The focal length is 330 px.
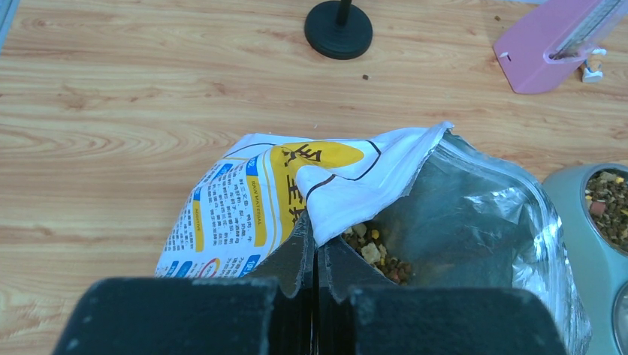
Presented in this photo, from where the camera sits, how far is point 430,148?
0.148 meters

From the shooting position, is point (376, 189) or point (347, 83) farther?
point (347, 83)

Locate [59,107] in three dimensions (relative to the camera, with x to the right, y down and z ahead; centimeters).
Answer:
(-32.8, -9.0, 42.1)

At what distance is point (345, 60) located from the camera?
0.507m

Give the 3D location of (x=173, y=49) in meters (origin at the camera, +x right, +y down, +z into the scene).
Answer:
(-0.204, -0.186, 0.475)

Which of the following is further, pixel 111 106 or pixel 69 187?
pixel 111 106

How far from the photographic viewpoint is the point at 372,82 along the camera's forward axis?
0.498 metres

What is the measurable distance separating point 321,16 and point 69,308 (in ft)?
1.651

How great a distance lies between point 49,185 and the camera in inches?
15.16

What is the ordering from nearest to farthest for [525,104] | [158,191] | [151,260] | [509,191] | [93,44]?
1. [509,191]
2. [151,260]
3. [158,191]
4. [93,44]
5. [525,104]

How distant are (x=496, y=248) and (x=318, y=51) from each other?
0.397m

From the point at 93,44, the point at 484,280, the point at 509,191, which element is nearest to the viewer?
the point at 509,191

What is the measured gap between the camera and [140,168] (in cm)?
40.6

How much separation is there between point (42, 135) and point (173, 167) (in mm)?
165

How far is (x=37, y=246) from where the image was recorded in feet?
1.182

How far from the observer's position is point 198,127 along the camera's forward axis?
1.430ft

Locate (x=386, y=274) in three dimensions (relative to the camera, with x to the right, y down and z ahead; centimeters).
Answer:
(6.7, 8.9, 29.6)

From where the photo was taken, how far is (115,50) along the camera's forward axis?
0.462m

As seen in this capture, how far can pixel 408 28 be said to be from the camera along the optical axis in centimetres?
54.9

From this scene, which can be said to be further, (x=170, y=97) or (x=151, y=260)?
(x=170, y=97)

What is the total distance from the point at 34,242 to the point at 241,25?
1.295ft

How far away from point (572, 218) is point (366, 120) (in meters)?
0.300

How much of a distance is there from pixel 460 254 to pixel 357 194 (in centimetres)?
15.3
